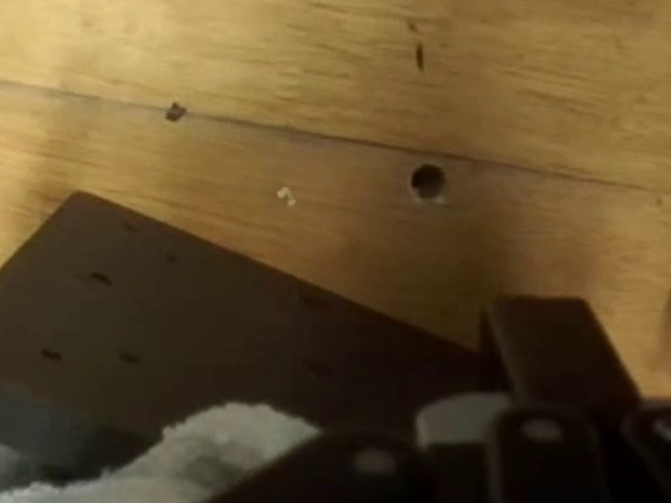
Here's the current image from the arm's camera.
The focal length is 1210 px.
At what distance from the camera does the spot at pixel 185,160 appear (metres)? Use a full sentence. Along the camera's viewing axis, the spot at pixel 185,160 is 0.318 meters out.
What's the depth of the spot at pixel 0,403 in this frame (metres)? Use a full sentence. The spot at pixel 0,403 has a depth from the camera of 0.190 meters.
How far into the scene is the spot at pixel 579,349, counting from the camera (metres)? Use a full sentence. In this image, the depth of the spot at pixel 579,349 is roughly 0.150 meters.
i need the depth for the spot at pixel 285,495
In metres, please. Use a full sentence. The camera is separated from the spot at pixel 285,495 by 0.115 meters.
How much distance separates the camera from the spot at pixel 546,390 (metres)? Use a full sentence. The depth of the spot at pixel 546,390 is 0.140 meters.
